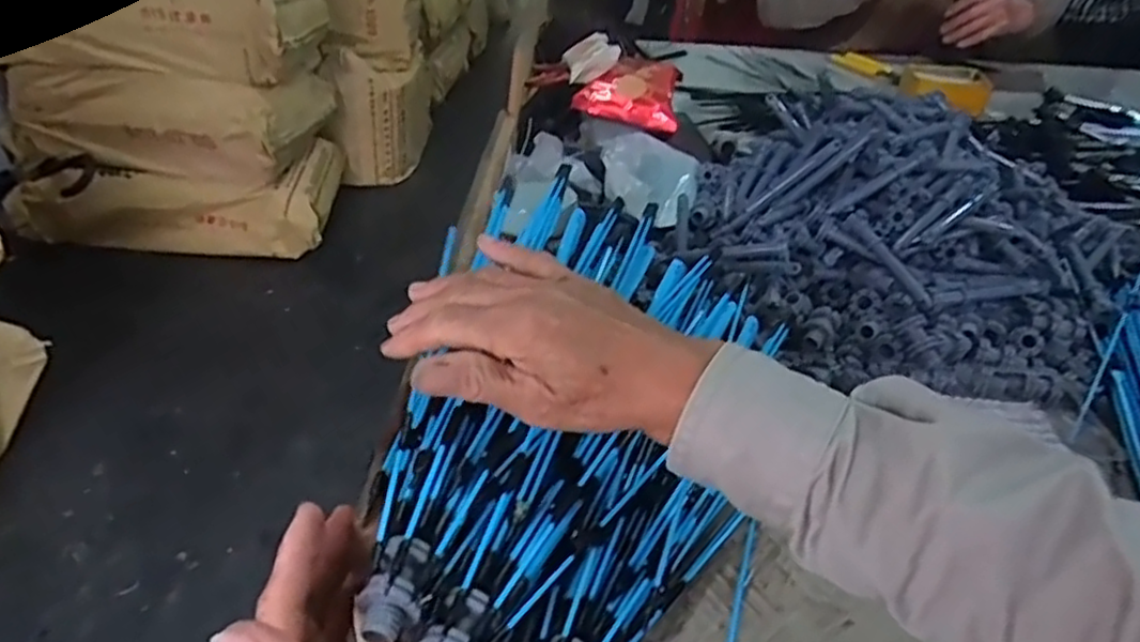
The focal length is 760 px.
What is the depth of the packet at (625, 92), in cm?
87.9
